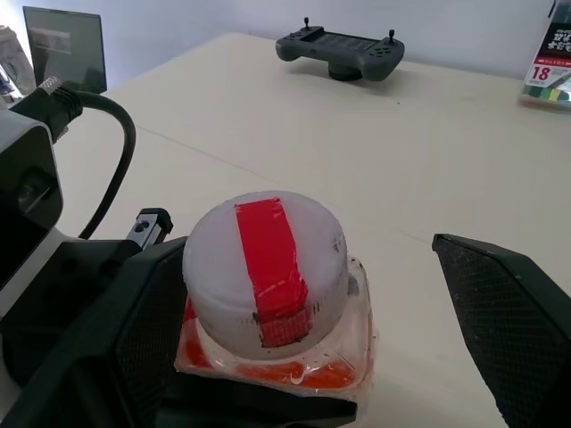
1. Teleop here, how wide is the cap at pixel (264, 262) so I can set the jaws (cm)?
It's about 3.7 centimeters across.
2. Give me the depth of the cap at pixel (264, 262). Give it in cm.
About 7.7 centimeters.
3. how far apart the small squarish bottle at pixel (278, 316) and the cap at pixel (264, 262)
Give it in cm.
I'd say 1.2 centimeters.
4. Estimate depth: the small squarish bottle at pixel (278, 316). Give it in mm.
The small squarish bottle at pixel (278, 316) sits about 76 millimeters away.
